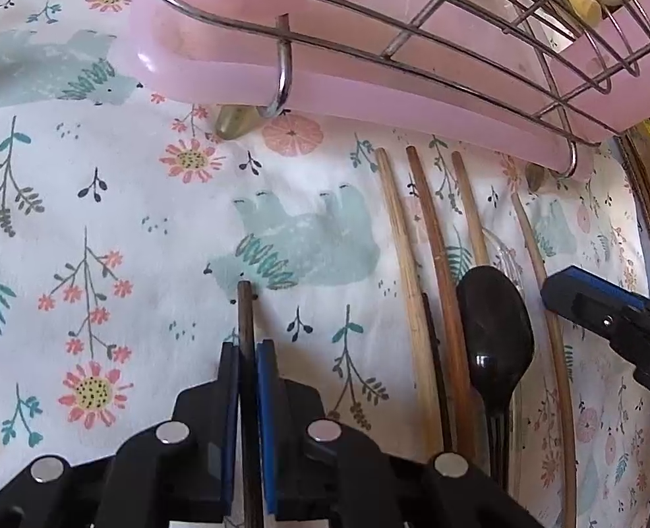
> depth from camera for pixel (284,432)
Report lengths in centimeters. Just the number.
8.3
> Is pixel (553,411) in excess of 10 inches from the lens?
No
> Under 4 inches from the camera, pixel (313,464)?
Yes
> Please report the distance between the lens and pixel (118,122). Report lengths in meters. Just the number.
0.123
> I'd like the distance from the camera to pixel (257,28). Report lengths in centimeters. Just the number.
11.1
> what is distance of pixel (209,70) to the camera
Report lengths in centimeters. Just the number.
11.1
